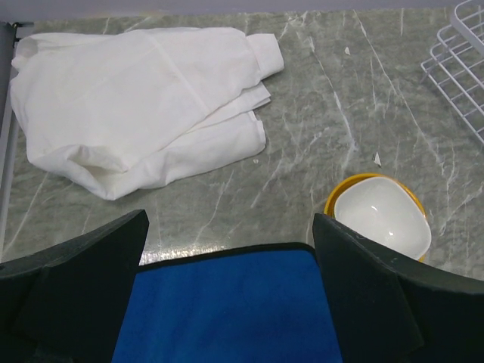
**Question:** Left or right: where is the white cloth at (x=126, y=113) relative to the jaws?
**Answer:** left

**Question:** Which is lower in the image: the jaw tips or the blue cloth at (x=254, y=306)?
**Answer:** the blue cloth at (x=254, y=306)

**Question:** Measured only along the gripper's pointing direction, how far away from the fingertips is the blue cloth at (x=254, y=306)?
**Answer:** about 2.9 cm

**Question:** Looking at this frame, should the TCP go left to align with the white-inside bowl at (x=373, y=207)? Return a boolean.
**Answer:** false

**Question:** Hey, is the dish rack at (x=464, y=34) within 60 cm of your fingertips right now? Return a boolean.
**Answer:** true

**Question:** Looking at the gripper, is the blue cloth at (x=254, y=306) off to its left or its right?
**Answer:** right

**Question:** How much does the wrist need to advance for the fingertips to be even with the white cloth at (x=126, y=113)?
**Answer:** about 24.7 cm

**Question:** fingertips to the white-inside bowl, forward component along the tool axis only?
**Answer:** about 13.6 cm

